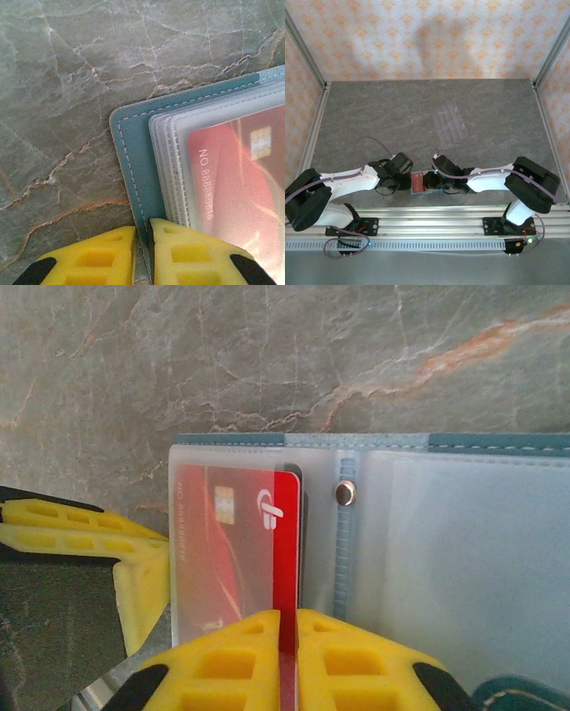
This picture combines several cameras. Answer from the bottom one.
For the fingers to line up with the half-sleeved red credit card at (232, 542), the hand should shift 0.017 m left.
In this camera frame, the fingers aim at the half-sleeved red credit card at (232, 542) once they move up.
